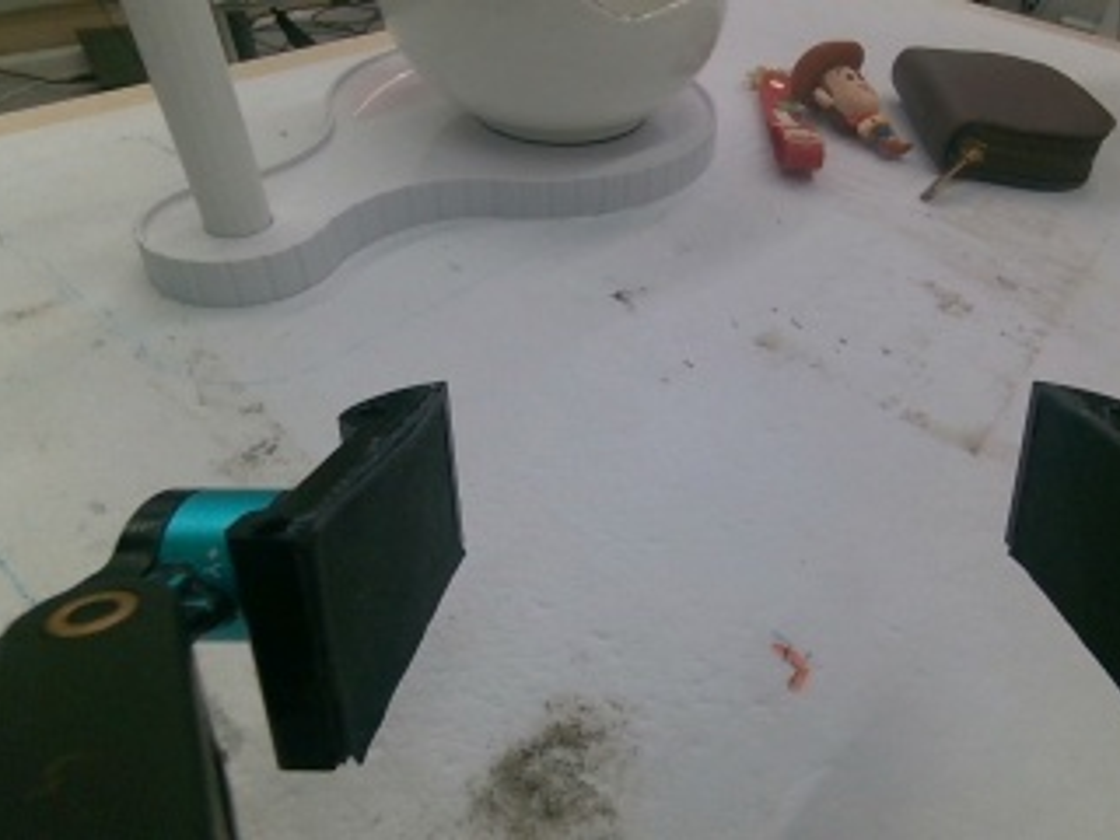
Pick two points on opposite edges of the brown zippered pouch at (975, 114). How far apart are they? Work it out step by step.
Real span: about 9.3 cm
Edges: (905, 103), (1105, 136)
Apparent span = sqrt((1105 - 905)^2 + (136 - 103)^2) = 203 px
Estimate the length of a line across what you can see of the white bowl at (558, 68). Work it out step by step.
Real span: about 10.2 cm
Edges: (421, 71), (694, 71)
Apparent span = 694 - 421 = 273 px
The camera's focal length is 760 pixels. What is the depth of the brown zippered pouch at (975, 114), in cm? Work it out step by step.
Distance = focal length * real span / apparent span = 760 * 9.3 / 203 = 34.8 cm
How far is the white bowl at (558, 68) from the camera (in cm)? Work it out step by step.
Distance = focal length * real span / apparent span = 760 * 10.2 / 273 = 28.4 cm
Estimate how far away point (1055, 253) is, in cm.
30.7
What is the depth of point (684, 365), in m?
0.231
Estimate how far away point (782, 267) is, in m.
0.279
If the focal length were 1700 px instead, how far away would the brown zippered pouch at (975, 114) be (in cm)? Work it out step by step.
Distance = focal length * real span / apparent span = 1700 * 9.3 / 203 = 77.9 cm
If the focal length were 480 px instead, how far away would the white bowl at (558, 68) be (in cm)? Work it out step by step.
Distance = focal length * real span / apparent span = 480 * 10.2 / 273 = 17.9 cm
